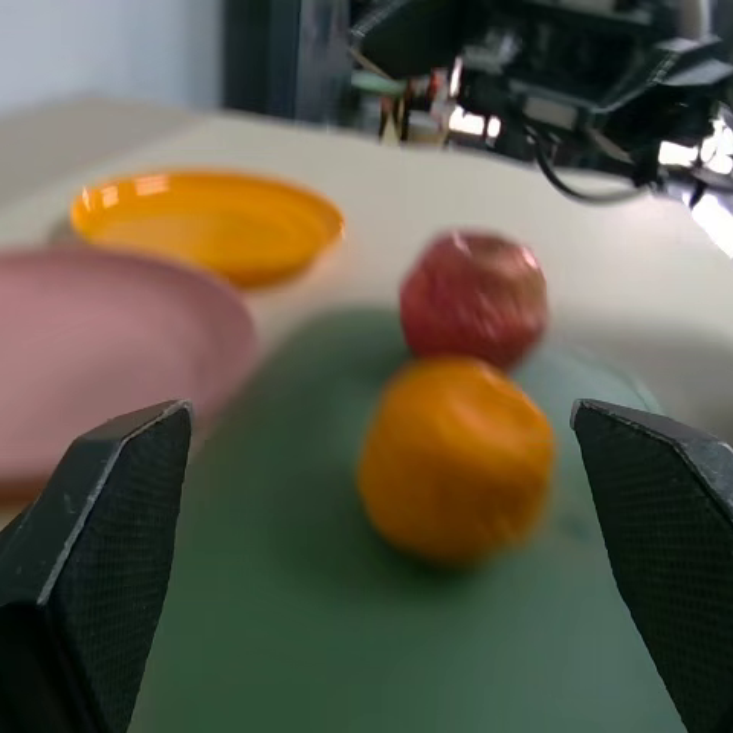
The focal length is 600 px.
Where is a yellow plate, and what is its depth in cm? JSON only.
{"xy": [257, 229], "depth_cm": 46.2}
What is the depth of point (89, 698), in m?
0.062
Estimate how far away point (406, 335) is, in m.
0.308
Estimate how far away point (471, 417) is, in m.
0.195
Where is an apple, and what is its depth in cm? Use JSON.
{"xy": [474, 290], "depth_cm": 28.0}
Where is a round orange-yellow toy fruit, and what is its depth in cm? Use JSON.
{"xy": [457, 458], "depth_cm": 18.5}
